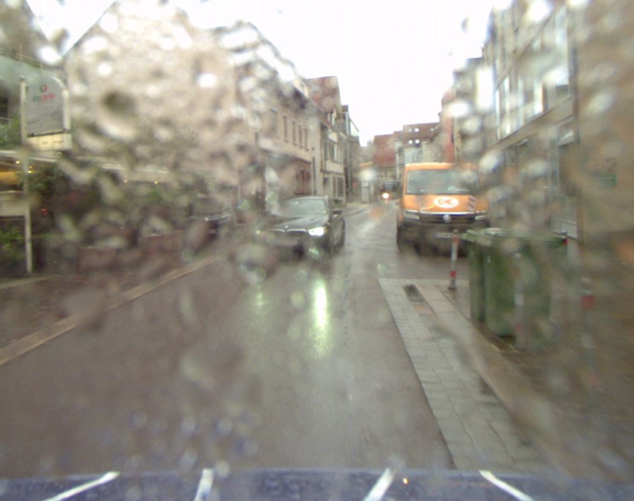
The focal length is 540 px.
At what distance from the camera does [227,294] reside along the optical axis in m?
9.04

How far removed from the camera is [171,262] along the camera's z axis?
12.4 meters

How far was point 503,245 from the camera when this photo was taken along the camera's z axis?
236 inches

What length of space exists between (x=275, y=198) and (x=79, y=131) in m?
9.78

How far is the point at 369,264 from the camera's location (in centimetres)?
1237

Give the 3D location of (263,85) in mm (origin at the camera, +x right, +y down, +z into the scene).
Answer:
(-2770, -7759, 24728)

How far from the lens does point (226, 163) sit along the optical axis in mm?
22047

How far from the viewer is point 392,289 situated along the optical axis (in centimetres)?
943

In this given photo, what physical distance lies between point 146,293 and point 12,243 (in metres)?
3.78

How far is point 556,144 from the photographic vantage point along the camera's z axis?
57.7ft

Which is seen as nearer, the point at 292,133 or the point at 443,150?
the point at 292,133

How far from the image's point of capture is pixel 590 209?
47.2 feet

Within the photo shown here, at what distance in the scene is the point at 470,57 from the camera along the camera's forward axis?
4824cm

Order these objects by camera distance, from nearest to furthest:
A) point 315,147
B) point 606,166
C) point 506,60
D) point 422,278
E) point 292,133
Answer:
point 422,278
point 606,166
point 506,60
point 292,133
point 315,147

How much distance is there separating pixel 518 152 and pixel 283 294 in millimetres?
17962

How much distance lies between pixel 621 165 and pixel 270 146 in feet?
50.1

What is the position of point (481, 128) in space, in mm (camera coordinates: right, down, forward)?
(9651, -7700, 35814)

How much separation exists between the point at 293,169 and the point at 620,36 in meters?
19.3

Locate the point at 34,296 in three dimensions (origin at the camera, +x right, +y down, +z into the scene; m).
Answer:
(-4.85, 0.80, 8.52)

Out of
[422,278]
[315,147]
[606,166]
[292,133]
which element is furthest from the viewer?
[315,147]

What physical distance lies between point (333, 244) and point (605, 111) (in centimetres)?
700

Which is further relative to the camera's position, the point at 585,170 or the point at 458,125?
the point at 458,125

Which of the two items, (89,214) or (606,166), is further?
(606,166)
